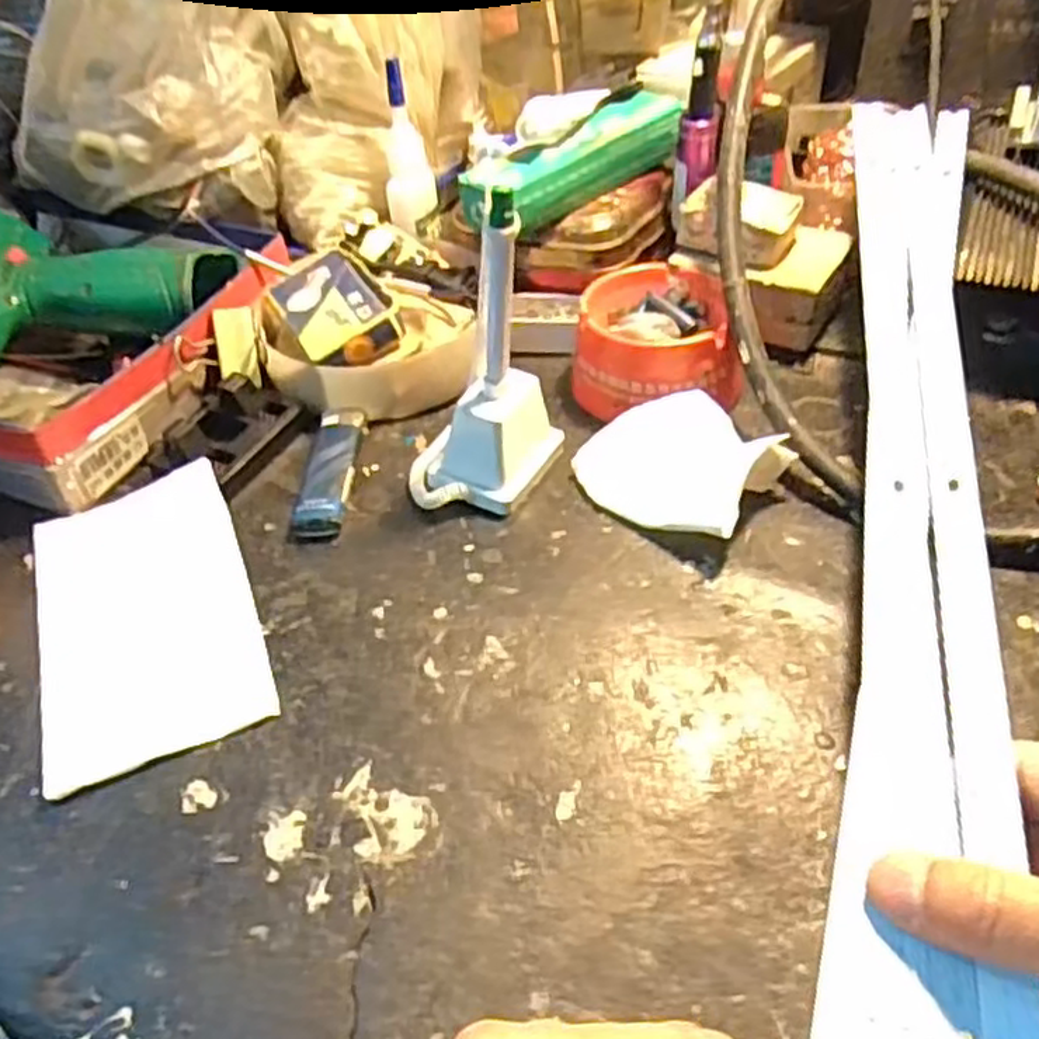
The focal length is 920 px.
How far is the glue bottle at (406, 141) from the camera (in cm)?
52.2
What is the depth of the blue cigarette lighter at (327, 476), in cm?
43.1
